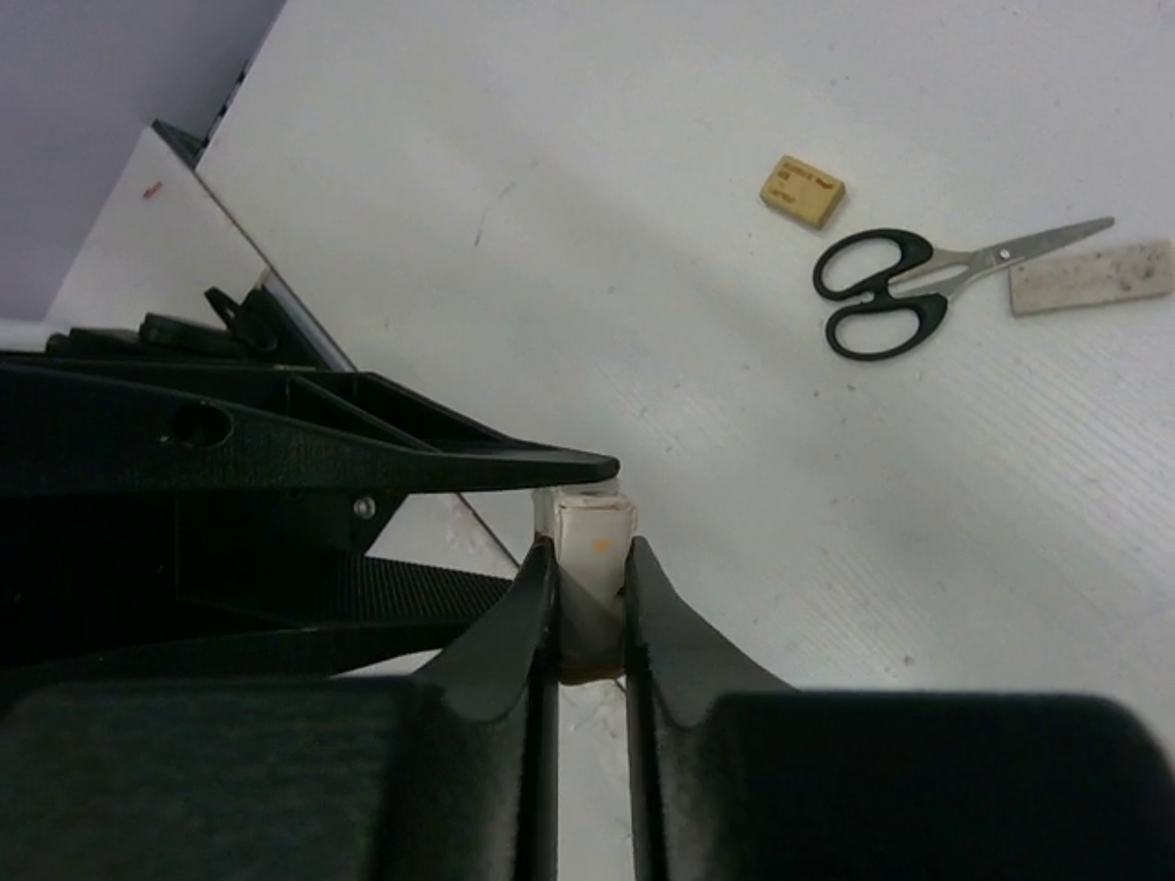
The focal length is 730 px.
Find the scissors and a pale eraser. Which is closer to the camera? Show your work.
Scissors: at (920, 257), depth ≈ 31.2 cm
Pale eraser: at (1104, 276), depth ≈ 27.7 cm
Depths: 27.7 < 31.2
Closer: pale eraser
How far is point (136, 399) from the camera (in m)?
0.12
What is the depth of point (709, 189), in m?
0.36
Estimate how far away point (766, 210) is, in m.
0.35
